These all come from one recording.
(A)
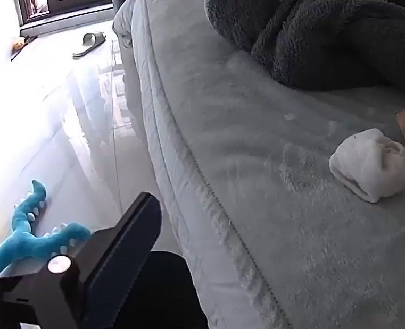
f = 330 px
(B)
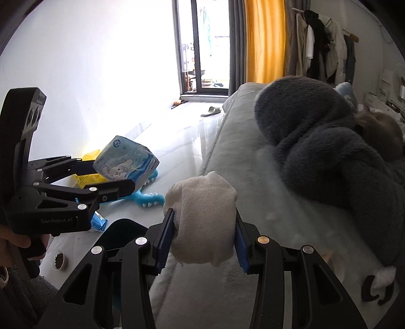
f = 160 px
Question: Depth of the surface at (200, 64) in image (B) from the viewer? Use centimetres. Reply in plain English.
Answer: Maybe 176.9 cm.

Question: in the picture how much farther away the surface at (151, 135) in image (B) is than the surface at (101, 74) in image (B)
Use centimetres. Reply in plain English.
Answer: Looks like 57.1 cm.

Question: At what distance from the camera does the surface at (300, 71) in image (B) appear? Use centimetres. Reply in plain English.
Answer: Approximately 106.1 cm.

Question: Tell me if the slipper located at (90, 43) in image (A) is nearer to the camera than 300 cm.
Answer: yes

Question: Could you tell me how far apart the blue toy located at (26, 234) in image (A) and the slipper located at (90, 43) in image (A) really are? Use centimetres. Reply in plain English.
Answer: 118.5 cm or so.

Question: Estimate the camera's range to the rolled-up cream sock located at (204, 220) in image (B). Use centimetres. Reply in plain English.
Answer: 9.6 cm.

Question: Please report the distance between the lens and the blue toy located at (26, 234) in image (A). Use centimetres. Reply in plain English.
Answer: 75.3 cm from the camera.

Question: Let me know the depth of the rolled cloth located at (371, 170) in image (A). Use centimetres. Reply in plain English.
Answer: 22.4 cm, roughly.

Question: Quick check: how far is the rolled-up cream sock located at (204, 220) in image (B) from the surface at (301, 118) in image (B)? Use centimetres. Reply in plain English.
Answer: Approximately 22.8 cm.

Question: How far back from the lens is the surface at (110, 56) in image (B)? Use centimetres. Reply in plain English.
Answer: The depth is 76.7 cm.

